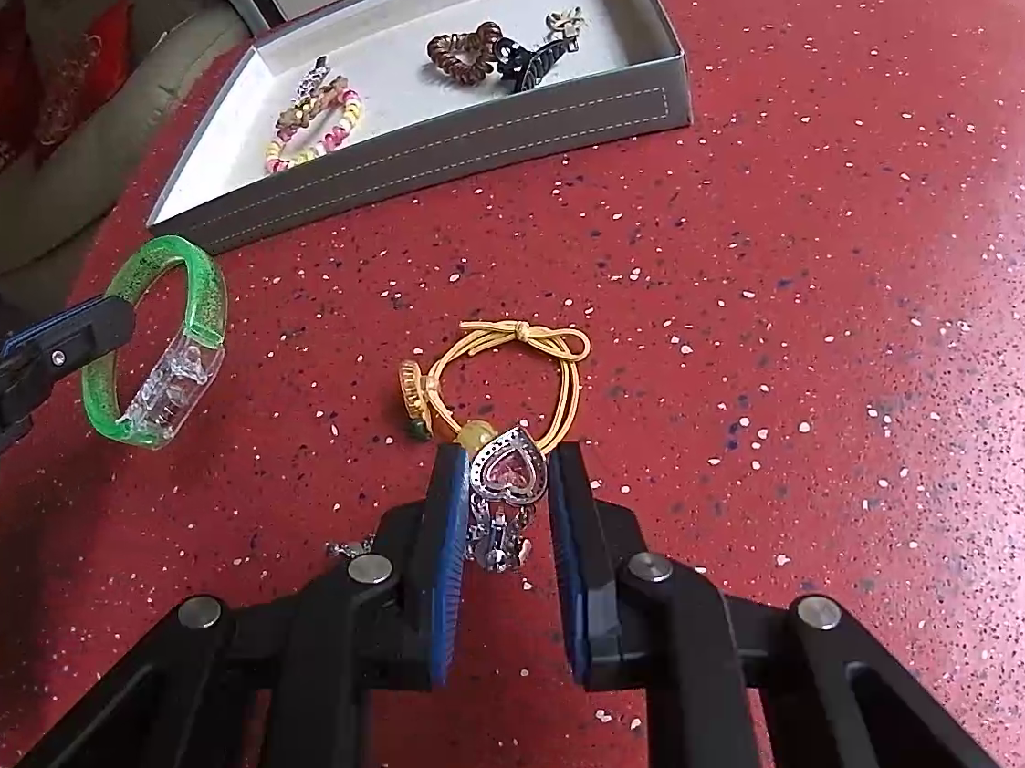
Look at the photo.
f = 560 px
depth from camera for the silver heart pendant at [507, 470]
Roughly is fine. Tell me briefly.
The silver heart pendant at [507, 470] sits about 0.12 meters away.

